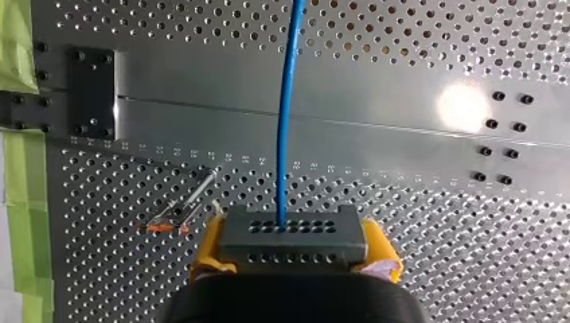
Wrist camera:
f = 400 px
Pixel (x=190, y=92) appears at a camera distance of 45.1 cm.
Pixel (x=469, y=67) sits 43.1 cm from the camera.
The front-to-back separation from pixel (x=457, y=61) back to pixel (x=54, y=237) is 7.3 cm.
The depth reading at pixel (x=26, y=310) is 53.2 cm.
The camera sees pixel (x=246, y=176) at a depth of 47.4 cm.
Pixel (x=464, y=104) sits 44.2 cm from the camera.
